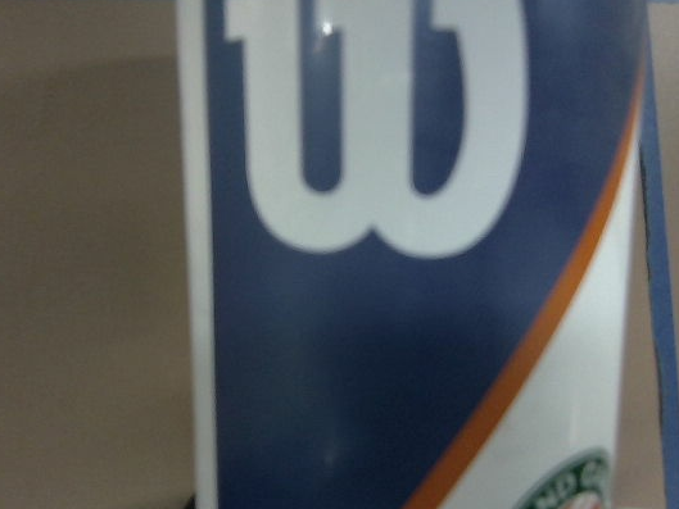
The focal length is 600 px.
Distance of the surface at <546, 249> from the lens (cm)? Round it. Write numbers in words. Nine centimetres
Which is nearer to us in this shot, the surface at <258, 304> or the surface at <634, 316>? The surface at <258, 304>
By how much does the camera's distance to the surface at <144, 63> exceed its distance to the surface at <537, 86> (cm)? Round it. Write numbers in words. Seven centimetres
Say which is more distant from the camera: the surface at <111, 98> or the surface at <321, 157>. The surface at <111, 98>
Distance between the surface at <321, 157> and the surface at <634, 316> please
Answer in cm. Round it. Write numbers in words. Sixteen centimetres
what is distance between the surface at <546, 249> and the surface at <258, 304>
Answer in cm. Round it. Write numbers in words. Four centimetres
